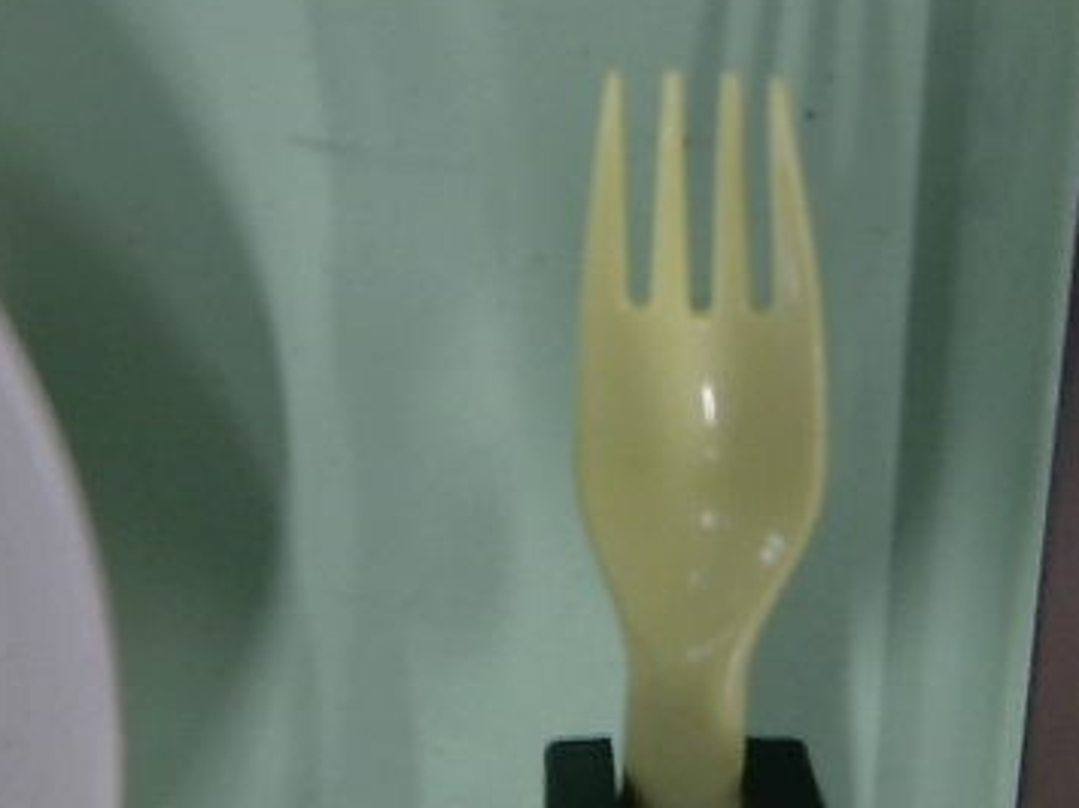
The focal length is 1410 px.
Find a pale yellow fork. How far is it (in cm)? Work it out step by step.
Location: (703, 405)
Endpoints: (600, 561), (797, 561)
Apparent size = 797 - 600 = 197 px
Real size: about 2.1 cm
Distance = focal length * real size / apparent size = 1410 * 2.1 / 197 = 15.0 cm
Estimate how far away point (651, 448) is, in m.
0.15
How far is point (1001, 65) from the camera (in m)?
0.17
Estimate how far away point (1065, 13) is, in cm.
15.9
